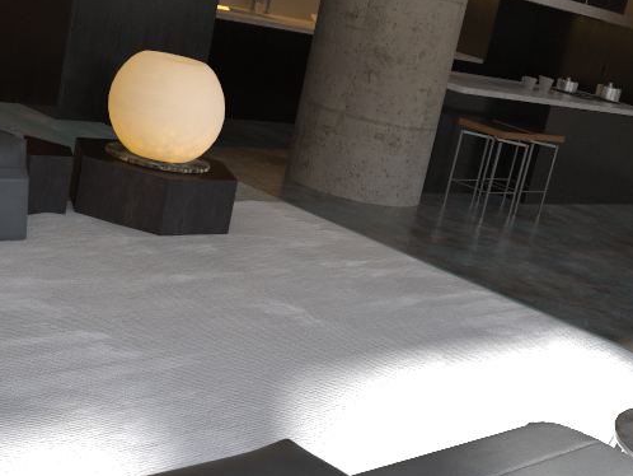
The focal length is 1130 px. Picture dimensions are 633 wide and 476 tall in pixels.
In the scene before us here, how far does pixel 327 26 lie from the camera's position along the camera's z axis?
27.6ft

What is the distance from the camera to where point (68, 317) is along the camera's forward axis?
340 cm

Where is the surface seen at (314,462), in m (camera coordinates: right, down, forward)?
(0.00, 0.37, 1.86)

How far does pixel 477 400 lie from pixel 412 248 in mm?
3926

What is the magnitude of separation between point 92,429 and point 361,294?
1.77m

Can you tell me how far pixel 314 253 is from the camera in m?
4.75

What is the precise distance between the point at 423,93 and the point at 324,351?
200 inches

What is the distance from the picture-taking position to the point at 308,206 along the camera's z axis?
788cm

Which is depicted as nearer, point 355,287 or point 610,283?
point 355,287

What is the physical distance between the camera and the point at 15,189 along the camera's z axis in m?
3.98

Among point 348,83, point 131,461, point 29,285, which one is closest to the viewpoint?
point 131,461

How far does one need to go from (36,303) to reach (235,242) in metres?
1.31

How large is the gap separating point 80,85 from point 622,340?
335cm

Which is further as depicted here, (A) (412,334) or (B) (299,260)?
(B) (299,260)

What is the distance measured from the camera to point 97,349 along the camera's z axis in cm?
320

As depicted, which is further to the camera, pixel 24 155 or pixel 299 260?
pixel 299 260

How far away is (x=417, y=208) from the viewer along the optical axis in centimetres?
870

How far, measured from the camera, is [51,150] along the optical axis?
4478 millimetres

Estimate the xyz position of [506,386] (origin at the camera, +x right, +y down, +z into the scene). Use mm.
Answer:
(617, 481, 3607)

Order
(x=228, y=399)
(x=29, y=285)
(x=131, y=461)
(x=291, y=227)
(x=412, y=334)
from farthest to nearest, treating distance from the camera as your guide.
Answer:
(x=291, y=227) > (x=412, y=334) > (x=29, y=285) > (x=228, y=399) > (x=131, y=461)

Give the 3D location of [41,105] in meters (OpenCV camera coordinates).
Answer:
(-1.52, -0.73, 6.53)

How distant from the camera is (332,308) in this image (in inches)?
159

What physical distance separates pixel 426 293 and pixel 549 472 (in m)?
3.32
